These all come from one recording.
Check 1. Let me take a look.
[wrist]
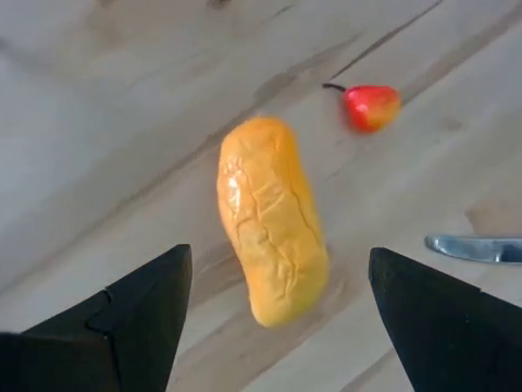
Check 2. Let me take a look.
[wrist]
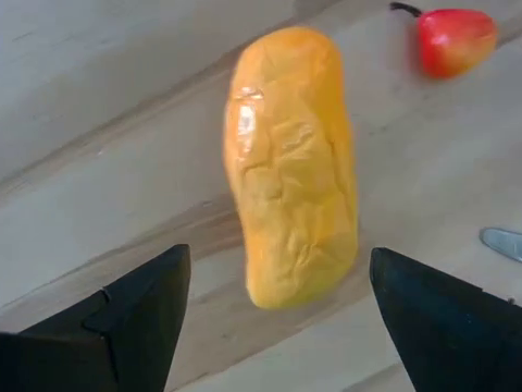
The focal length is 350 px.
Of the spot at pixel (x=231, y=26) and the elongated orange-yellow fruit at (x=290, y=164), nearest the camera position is the elongated orange-yellow fruit at (x=290, y=164).
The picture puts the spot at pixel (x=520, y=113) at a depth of 187 mm.
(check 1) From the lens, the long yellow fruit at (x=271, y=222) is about 183 mm away.
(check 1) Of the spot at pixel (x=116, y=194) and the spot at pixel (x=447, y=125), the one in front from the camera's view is the spot at pixel (x=116, y=194).
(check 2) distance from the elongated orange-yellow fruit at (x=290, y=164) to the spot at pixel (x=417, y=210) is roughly 95 mm
